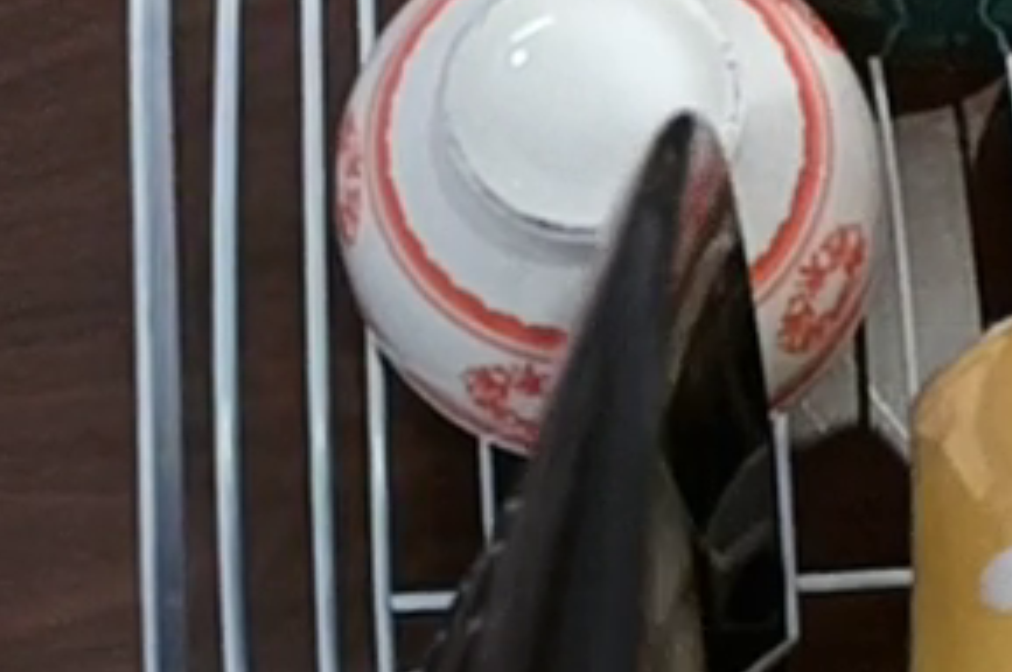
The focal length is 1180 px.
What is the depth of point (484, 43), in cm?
17.9
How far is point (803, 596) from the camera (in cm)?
25.2
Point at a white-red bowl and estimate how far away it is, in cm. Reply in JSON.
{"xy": [509, 106], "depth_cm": 17.8}
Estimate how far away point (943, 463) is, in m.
0.116
